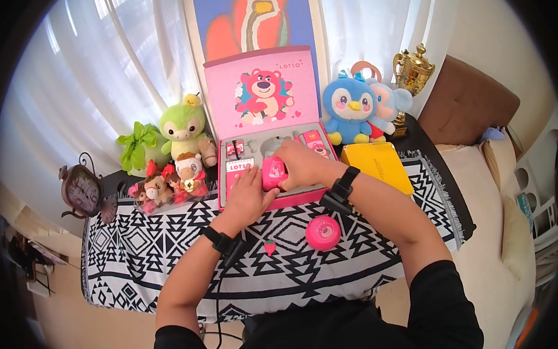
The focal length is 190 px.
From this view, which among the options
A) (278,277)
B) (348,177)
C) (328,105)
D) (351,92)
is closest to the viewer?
(348,177)

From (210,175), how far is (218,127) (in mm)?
151

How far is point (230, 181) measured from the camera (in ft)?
1.601

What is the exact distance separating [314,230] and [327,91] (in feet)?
1.241

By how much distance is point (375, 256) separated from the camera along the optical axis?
1.291ft

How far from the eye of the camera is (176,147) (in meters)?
0.523

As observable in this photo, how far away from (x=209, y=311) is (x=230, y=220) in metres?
0.268

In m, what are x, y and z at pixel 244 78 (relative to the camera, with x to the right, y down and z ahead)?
(-0.099, -0.277, 0.488)

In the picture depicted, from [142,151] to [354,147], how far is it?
625 millimetres

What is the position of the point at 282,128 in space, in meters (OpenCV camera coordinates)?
(0.009, -0.139, 0.565)

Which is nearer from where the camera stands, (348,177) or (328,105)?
(348,177)

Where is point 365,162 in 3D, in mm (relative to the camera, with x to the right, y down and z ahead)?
(234, -34, 472)

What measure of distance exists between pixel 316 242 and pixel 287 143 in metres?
0.228

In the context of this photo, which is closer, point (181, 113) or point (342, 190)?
point (342, 190)

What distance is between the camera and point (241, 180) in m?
0.452

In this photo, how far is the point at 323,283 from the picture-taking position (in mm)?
375

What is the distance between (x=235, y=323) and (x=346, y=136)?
3.888 feet

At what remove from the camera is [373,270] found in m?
0.377

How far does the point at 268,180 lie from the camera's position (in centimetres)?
42.9

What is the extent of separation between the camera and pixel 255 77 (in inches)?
19.25

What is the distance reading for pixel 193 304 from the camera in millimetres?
277

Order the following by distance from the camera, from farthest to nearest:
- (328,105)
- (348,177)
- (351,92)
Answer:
(328,105)
(351,92)
(348,177)

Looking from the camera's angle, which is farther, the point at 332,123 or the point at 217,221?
the point at 332,123
